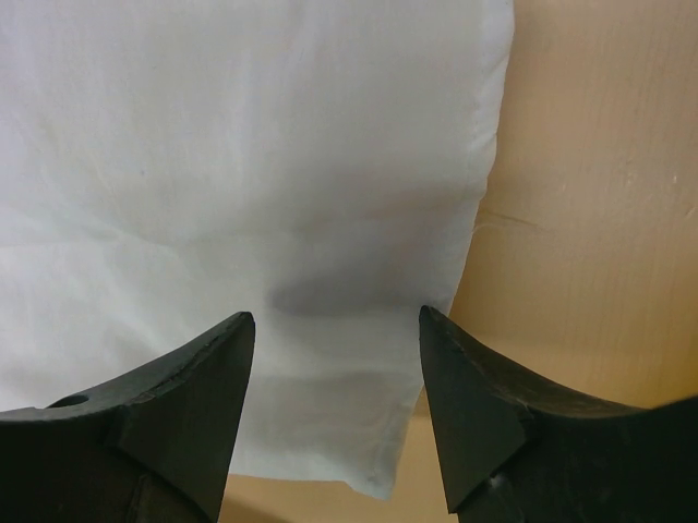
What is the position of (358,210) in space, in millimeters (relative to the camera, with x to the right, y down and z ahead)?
(2, -17, 136)

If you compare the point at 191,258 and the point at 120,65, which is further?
the point at 191,258

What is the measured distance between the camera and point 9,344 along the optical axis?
0.20 meters

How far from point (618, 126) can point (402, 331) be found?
0.298ft

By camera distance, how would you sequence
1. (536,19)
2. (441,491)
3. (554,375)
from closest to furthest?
1. (536,19)
2. (554,375)
3. (441,491)

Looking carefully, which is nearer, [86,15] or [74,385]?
[86,15]

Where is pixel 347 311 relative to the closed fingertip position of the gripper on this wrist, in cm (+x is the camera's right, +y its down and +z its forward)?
(0.4, -0.3, 0.6)

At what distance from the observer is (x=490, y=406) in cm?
7.5

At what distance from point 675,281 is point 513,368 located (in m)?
0.08

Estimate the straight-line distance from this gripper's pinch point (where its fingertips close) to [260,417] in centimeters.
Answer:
6.9

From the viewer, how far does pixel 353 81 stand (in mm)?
120

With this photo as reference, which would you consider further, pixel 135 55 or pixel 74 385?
pixel 74 385

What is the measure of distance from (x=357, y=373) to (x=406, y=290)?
42mm

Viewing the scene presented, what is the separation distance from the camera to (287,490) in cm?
20.9

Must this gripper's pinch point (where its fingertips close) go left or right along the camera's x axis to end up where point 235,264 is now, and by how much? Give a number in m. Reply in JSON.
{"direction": "left", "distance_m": 0.037}

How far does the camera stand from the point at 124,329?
0.585ft

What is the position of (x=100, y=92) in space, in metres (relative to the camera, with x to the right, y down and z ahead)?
(-0.079, -0.055, 0.135)

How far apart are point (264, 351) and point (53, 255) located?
0.09m

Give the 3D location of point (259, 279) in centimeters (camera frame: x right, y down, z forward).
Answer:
(-3.3, 0.5, 15.6)

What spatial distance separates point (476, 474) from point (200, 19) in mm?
134

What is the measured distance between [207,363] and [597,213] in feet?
0.37

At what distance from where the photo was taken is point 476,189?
0.416ft

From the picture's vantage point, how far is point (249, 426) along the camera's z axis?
18.9 centimetres

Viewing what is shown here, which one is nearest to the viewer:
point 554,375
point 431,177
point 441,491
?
point 431,177

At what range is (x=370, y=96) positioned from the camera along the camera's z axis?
0.12 m

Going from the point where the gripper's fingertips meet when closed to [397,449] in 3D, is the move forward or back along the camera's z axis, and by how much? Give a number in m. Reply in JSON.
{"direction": "forward", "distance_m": 0.031}

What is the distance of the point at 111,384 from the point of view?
85 mm
